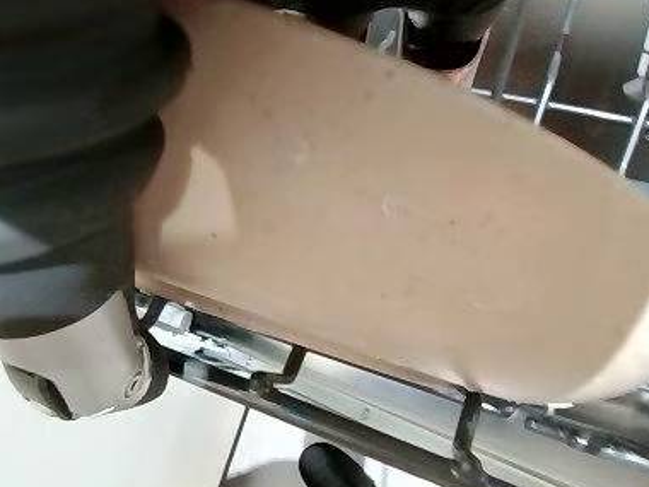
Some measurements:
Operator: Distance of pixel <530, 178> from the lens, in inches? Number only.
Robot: 3.5
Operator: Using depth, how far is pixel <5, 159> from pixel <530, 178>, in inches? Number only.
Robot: 2.9
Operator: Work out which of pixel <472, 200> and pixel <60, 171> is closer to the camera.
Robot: pixel <60, 171>
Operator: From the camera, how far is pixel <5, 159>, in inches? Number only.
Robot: 2.3
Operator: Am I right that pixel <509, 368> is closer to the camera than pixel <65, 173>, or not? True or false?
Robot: False.
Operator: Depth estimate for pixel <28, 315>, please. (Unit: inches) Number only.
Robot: 3.2
